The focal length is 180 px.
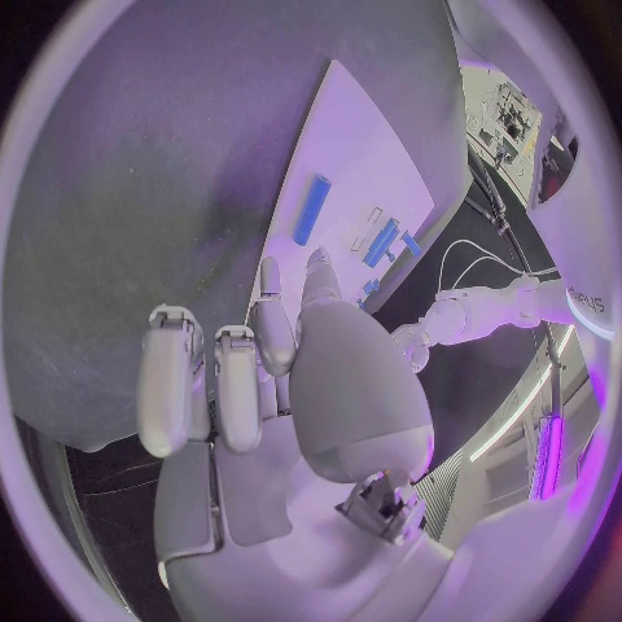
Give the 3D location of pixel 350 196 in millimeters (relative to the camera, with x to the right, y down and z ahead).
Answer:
(46, -92, 159)

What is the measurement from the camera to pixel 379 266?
0.351 meters

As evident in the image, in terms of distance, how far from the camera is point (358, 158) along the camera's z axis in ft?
0.423

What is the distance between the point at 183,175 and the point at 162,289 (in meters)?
0.075

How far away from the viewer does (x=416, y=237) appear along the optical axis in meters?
0.393

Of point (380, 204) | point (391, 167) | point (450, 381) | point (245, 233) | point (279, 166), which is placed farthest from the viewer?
point (450, 381)

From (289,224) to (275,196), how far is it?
0.026 m

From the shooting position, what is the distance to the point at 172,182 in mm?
70

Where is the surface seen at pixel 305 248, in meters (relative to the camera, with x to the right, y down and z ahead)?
(0.000, -0.052, 0.177)

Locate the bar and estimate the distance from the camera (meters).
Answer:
[311, 209], 0.127 meters

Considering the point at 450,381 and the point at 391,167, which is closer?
the point at 391,167

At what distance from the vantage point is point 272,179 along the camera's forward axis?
110mm

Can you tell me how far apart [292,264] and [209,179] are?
11.3 centimetres

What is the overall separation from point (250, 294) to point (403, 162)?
0.223 meters

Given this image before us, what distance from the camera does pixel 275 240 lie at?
5.81 inches

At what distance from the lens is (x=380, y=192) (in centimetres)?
17.9

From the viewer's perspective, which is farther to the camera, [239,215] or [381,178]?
[381,178]

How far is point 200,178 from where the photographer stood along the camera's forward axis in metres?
0.079
